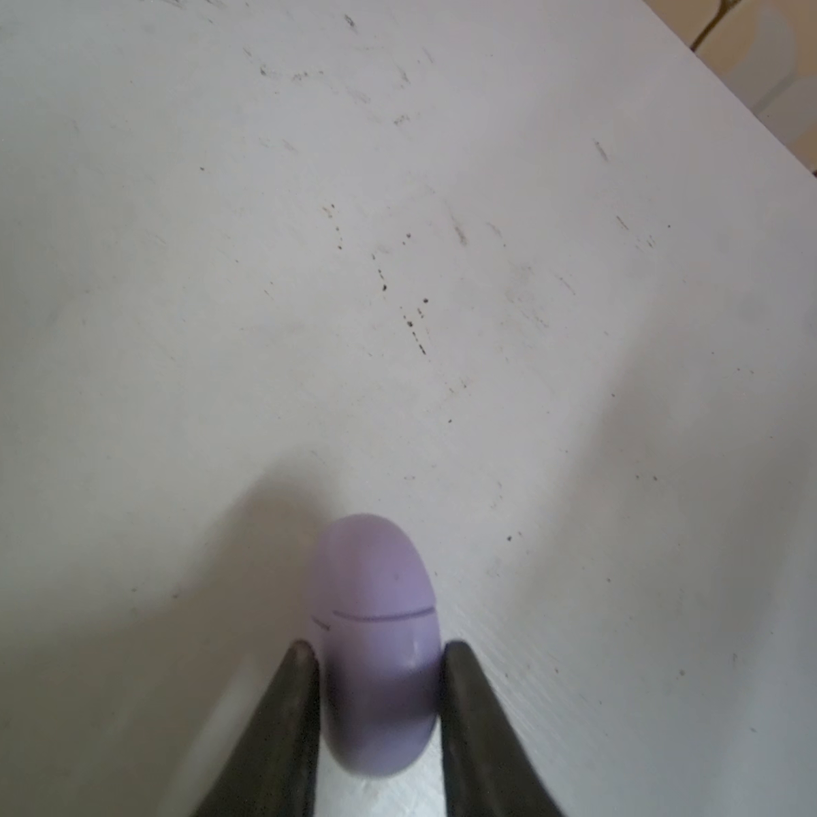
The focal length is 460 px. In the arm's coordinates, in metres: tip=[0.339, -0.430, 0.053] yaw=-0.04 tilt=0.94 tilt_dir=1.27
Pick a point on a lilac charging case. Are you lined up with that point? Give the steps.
Lilac charging case: at (381, 637)
Going straight down, the gripper lands at: (379, 671)
Error right in the picture ≈ -0.004 m
Error up in the picture ≈ 0.006 m
Picture right, in the arm's axes = (cos(yaw), sin(yaw)) = (cos(-0.04), sin(-0.04)) = (0.999, -0.040)
Picture up, in the arm's axes = (-sin(yaw), cos(yaw)) = (0.040, 0.999)
Move = error right × picture right + error up × picture up = -0.004 × (0.999, -0.040) + 0.006 × (0.040, 0.999) = (-0.004, 0.006) m
Target = tip + move = (0.339, -0.430) + (-0.004, 0.006) = (0.335, -0.424) m
Length of the move = √((-0.004)² + 0.006²) = 0.007 m
Lined up (within 0.02 m)? 0.007 < 0.02, so yes
